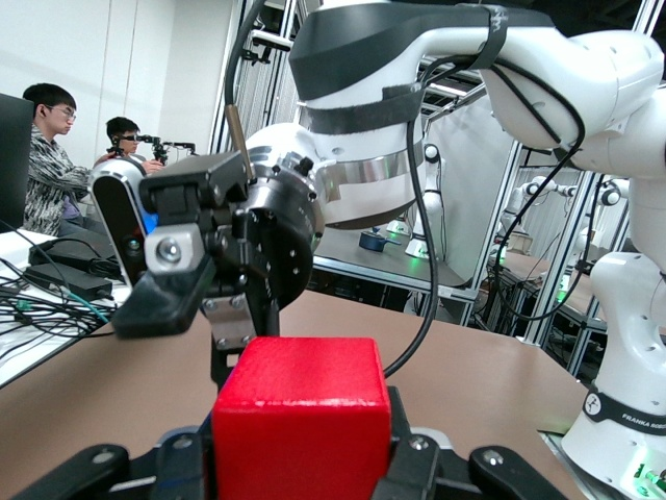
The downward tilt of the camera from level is 10°.
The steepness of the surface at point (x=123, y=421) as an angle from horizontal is 0°.
